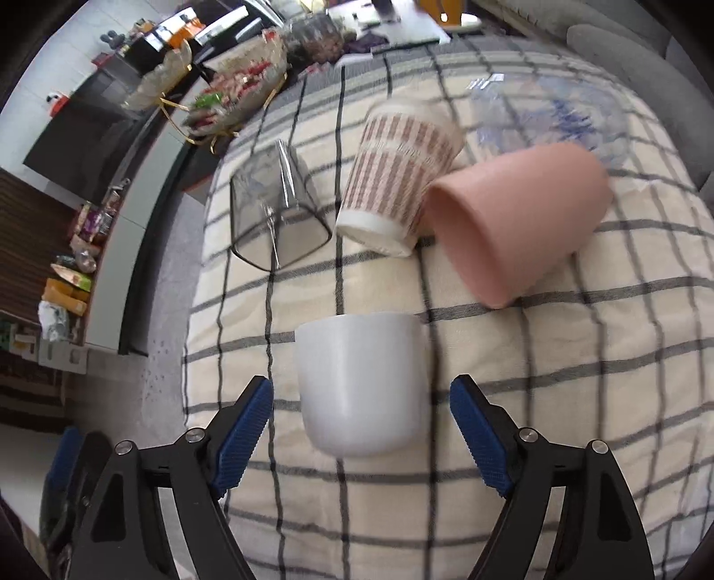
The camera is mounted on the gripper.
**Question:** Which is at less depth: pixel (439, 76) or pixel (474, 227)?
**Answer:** Pixel (474, 227), I think.

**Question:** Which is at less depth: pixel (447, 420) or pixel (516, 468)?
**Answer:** Pixel (516, 468), I think.

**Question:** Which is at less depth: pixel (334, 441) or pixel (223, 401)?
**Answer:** Pixel (334, 441), I think.

